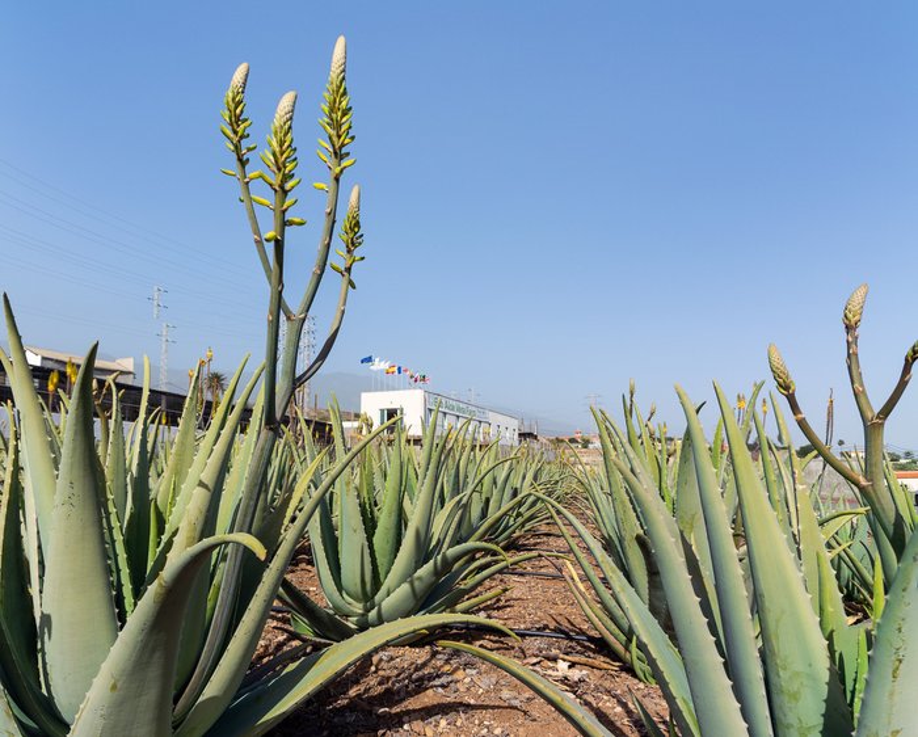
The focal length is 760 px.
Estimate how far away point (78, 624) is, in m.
0.98
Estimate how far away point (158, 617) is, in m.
0.90
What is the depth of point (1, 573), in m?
1.02
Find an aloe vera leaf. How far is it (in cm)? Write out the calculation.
Position in the image: (76, 561)
Endpoints: (71, 719), (95, 346)
Size in pixels = sqrt((95 - 71)**2 + (719 - 346)**2) = 374 px
True size ~ 48.0 cm
Depth = focal length * true size / size in pixels = 760 * 48.0 / 374 = 97.5 cm
